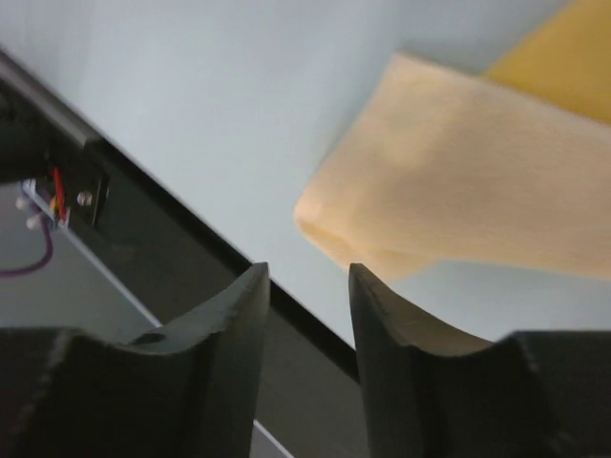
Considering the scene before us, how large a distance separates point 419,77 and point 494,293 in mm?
137

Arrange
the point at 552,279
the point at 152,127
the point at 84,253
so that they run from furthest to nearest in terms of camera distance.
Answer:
1. the point at 84,253
2. the point at 152,127
3. the point at 552,279

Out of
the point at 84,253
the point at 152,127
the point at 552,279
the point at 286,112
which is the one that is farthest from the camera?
the point at 84,253

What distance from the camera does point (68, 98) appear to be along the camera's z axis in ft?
1.254

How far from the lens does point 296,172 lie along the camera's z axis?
10.54 inches

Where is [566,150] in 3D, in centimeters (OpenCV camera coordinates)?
(13.3, -3.9, 18.1)

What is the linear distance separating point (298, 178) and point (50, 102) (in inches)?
12.49

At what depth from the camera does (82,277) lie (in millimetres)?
457

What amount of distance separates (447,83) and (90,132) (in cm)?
35.2

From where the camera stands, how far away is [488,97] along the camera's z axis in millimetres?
193

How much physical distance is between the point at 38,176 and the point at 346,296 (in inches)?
14.01

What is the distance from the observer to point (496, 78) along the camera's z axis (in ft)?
0.615

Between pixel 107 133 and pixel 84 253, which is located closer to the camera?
pixel 107 133

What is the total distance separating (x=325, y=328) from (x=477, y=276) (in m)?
0.126

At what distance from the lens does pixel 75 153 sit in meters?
0.378

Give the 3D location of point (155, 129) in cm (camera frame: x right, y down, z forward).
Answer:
(-13.9, -8.9, 32.9)

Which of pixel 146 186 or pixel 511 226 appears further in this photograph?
pixel 146 186

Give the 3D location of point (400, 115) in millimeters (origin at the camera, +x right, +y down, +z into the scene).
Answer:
(57, -67, 220)

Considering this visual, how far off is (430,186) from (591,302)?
109 mm

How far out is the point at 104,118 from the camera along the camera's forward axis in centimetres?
36.0

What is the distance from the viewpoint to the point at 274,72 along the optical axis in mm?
255

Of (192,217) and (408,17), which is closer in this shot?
(408,17)

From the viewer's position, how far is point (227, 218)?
12.33 inches
